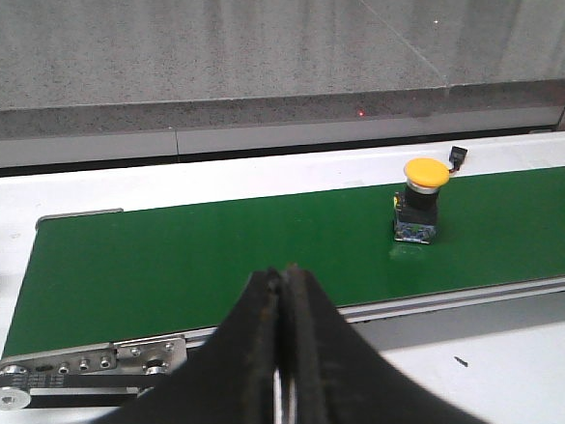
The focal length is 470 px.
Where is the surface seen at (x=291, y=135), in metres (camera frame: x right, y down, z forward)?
(0.012, -0.108, 0.663)

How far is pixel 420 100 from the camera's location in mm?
650

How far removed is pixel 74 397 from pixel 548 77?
69.7cm

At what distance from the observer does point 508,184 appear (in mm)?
512

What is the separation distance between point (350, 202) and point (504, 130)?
38.8 centimetres

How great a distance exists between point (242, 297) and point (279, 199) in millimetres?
387

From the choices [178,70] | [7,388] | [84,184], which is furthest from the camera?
[178,70]

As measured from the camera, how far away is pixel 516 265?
423 mm

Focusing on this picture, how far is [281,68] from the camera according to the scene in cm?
66.7

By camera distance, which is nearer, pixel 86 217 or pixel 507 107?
pixel 86 217

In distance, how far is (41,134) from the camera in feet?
1.90

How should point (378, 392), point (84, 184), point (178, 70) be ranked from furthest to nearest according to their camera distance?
1. point (178, 70)
2. point (84, 184)
3. point (378, 392)

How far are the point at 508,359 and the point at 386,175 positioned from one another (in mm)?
284

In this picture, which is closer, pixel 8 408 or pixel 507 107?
pixel 8 408

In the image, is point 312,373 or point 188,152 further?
point 188,152

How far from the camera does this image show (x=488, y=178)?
20.45 inches

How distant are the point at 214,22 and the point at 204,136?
27.4 centimetres

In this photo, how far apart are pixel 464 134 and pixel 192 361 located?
726 millimetres

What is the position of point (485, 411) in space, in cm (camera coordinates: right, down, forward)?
(16.6, 16.3, 39.8)

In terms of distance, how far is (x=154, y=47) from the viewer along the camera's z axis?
703mm

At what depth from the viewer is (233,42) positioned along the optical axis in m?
0.73

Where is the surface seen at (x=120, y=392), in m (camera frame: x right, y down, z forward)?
(-0.122, 0.135, 0.363)

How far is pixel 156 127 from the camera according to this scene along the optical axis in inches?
23.68
